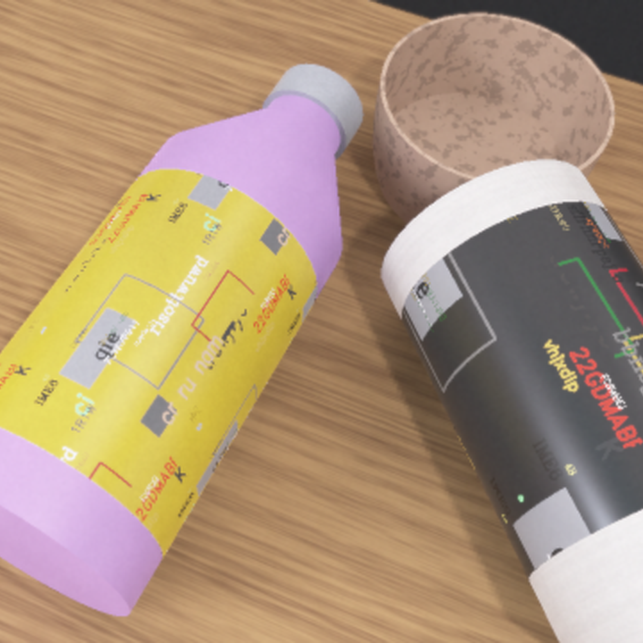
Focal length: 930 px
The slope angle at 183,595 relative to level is 0°.
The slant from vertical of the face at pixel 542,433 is 40°.
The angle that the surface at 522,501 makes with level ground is 75°.
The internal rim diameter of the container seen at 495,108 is 72 millimetres.
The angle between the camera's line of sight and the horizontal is 59°.
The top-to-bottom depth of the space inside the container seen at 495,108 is 33 millimetres.
